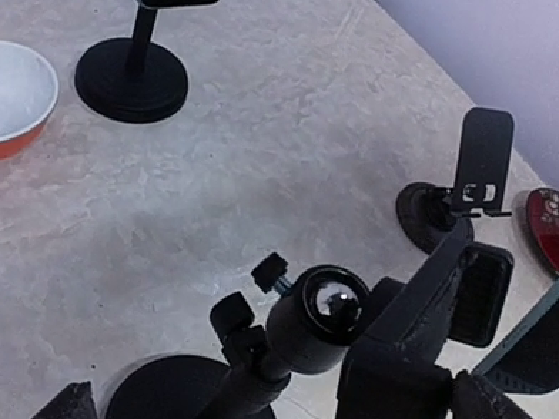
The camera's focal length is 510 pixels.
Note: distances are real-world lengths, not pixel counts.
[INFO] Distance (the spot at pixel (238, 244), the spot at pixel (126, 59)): 21.7 cm
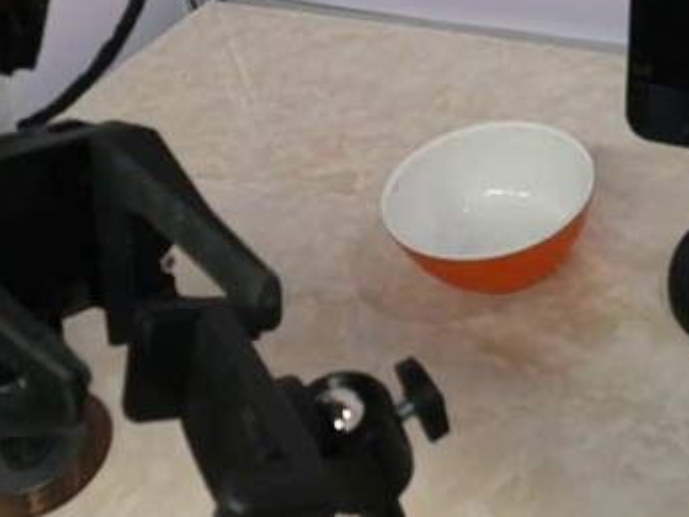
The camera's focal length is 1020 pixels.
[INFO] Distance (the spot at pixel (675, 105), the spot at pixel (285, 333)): 27.5 cm
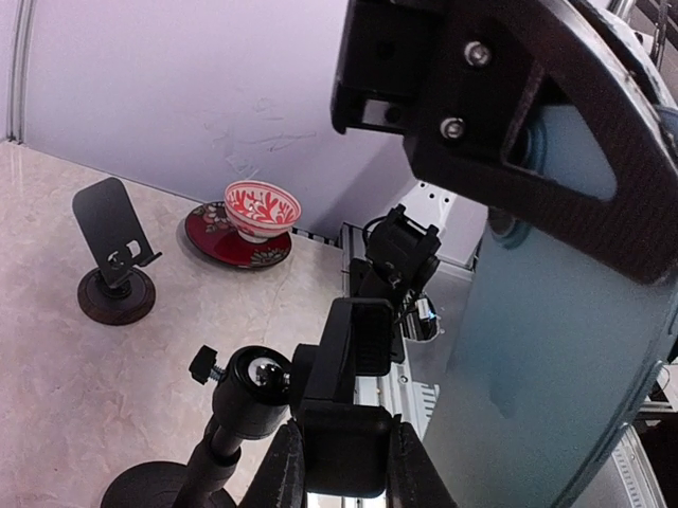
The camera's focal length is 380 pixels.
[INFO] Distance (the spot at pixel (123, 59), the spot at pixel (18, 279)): 41.7 cm
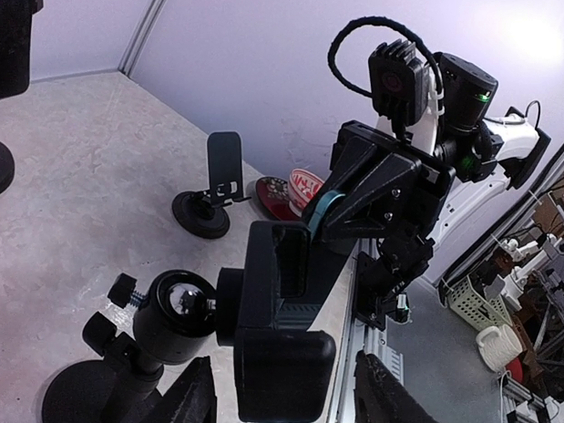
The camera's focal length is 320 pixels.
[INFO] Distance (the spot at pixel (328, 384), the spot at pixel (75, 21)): 72.4 cm
